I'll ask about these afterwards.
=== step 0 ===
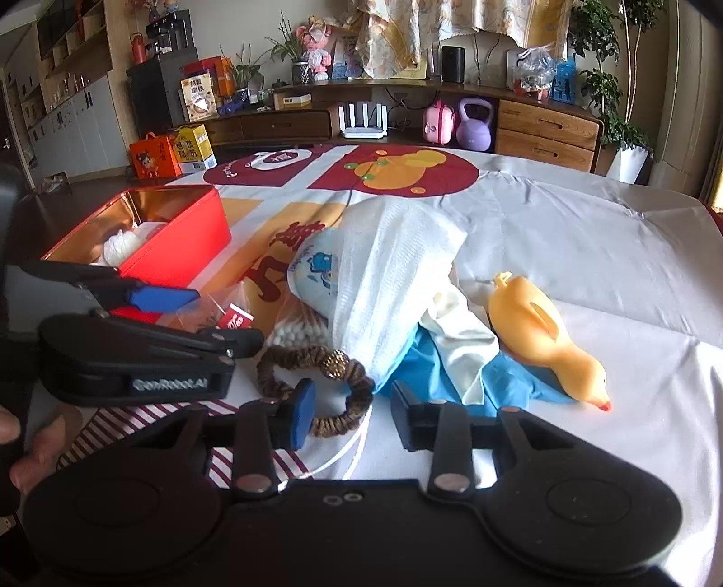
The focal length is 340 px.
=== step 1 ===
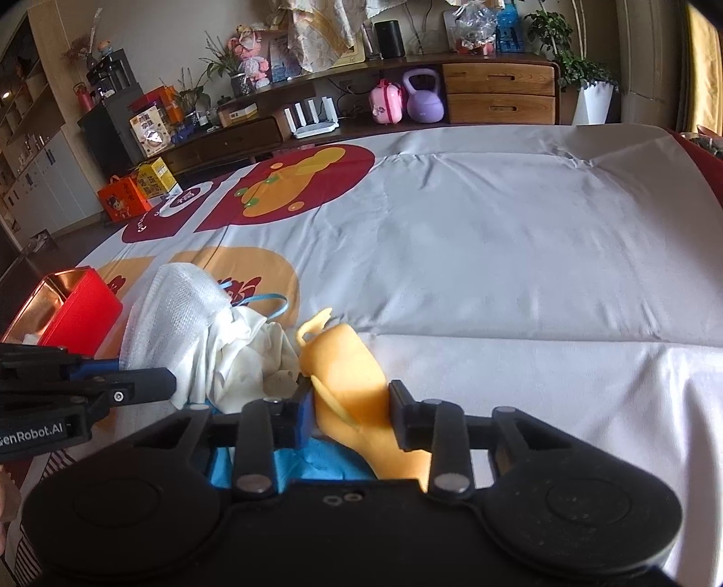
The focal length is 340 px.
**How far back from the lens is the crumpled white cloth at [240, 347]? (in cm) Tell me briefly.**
18.0 centimeters or so.

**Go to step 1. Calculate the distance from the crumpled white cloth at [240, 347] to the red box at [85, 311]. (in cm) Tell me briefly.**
Roughly 22.8 centimeters in a straight line.

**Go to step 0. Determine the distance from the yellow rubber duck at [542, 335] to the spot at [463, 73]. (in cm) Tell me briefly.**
About 178.0 centimeters apart.

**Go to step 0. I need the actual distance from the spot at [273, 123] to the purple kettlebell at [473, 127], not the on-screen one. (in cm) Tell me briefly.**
Best guess: 108.1 centimeters.

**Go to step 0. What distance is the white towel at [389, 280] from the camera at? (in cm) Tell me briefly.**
19.0 centimeters.

